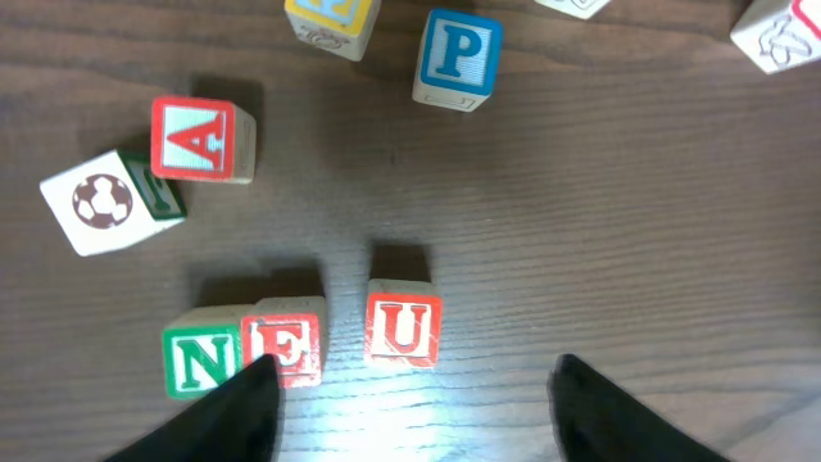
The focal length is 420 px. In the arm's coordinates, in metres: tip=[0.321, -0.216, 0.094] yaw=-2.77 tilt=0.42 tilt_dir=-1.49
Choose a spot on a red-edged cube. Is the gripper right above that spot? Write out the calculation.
Red-edged cube: pixel (403, 318)
Spot straight below the gripper: (388, 305)
Gap right in the picture ~ 0.006 m
Gap up in the picture ~ -0.006 m
Picture right, in the arm's axes = (cos(yaw), sin(yaw)) = (cos(-2.77), sin(-2.77)) = (-0.932, -0.363)
Picture up, in the arm's axes = (-sin(yaw), cos(yaw)) = (0.363, -0.932)
Move = gap right * picture right + gap up * picture up = 0.006 * (-0.932, -0.363) + (-0.006) * (0.363, -0.932) = (-0.008, 0.003) m
Target = tip + move = (0.321, -0.216) + (-0.008, 0.003) = (0.313, -0.213) m
Distance to move = sqrt((-0.008)**2 + 0.003**2) = 0.009 m
Lined up (within 0.02 m)? 0.009 < 0.02, so yes
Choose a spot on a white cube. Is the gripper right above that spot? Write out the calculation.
White cube: pixel (776, 31)
Spot straight below the gripper: (388, 305)
Gap right in the picture ~ 0.173 m
Gap up in the picture ~ 0.118 m
Picture right, in the arm's axes = (cos(yaw), sin(yaw)) = (cos(-2.77), sin(-2.77)) = (-0.932, -0.363)
Picture up, in the arm's axes = (-sin(yaw), cos(yaw)) = (0.363, -0.932)
Move = gap right * picture right + gap up * picture up = 0.173 * (-0.932, -0.363) + 0.118 * (0.363, -0.932) = (-0.118, -0.173) m
Target = tip + move = (0.321, -0.216) + (-0.118, -0.173) = (0.203, -0.389) m
Distance to move = sqrt((-0.118)**2 + (-0.173)**2) = 0.209 m
Lined up (within 0.02 m)? 0.209 >= 0.02, so no
